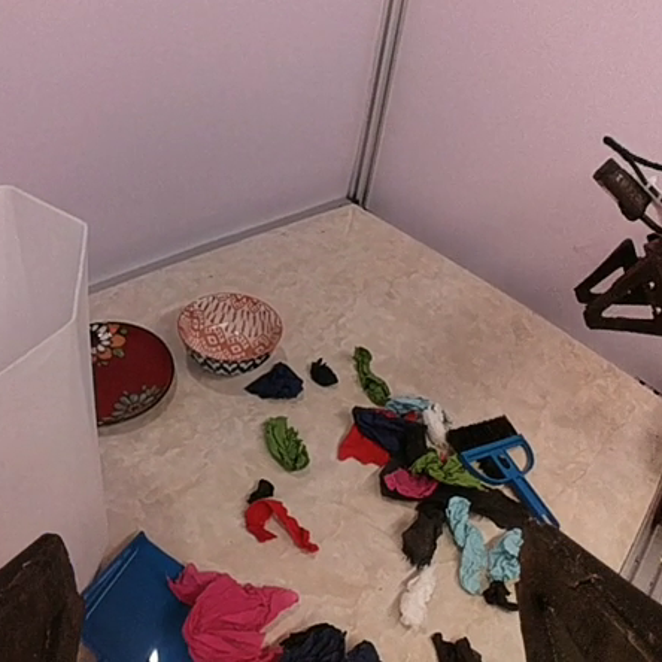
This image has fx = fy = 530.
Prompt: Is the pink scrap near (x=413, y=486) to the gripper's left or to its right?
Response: right

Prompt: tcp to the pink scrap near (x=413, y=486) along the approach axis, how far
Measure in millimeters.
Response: 299

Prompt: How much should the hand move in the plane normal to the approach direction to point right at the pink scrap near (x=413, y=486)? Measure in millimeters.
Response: right 121, down 290

